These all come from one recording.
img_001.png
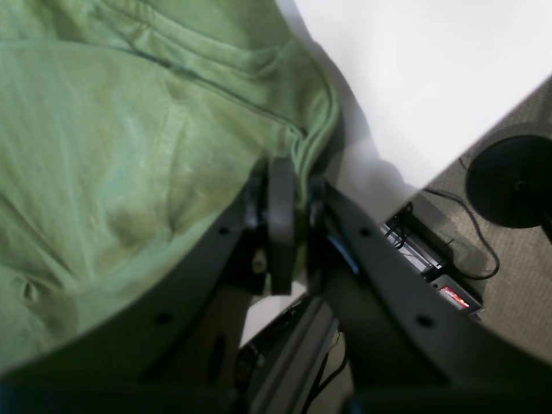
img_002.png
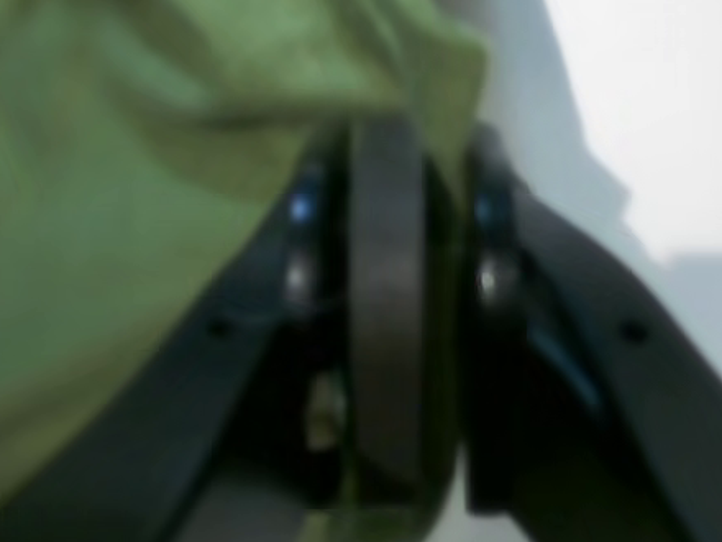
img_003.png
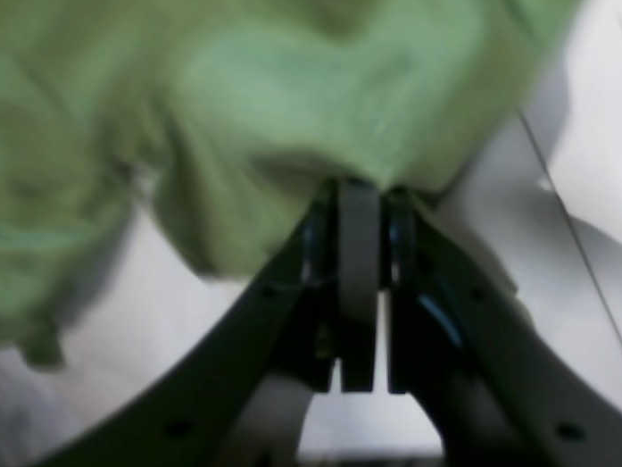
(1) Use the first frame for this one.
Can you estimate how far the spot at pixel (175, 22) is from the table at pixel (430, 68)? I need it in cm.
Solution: 8.8 centimetres
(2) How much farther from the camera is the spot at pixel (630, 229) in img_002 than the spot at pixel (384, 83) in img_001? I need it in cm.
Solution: 10.8 centimetres
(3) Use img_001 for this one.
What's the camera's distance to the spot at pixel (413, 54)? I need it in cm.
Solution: 8.7 centimetres
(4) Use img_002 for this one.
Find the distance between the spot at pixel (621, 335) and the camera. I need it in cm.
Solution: 8.2 centimetres
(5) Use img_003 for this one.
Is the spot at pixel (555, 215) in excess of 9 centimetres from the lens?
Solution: yes
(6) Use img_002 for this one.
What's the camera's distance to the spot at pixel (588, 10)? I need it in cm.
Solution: 19.7 centimetres
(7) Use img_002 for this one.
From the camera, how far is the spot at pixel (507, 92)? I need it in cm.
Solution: 20.4 centimetres
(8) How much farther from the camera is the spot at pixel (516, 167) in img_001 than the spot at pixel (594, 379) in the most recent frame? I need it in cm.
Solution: 49.8 centimetres
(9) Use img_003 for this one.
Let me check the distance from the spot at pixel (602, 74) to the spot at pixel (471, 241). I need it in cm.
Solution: 5.6 centimetres
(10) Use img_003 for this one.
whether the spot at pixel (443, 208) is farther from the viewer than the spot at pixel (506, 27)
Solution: yes
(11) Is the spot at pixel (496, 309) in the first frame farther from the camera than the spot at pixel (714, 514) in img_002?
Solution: yes
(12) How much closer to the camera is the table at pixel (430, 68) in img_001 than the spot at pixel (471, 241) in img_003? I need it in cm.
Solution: 5.7 centimetres
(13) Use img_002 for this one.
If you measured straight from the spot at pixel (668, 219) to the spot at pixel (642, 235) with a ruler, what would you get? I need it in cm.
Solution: 0.7 centimetres
